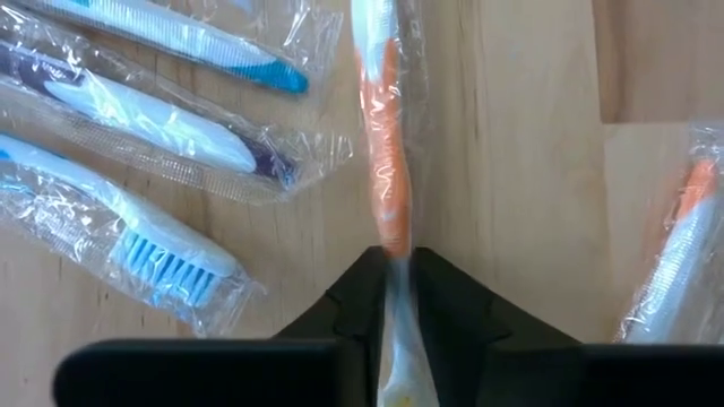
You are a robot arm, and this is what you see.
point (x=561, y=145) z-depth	0.09 m
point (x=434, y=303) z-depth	0.08 m
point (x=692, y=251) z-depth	0.09 m
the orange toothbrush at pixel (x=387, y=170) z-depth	0.09 m
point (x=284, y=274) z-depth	0.09 m
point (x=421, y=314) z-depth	0.09 m
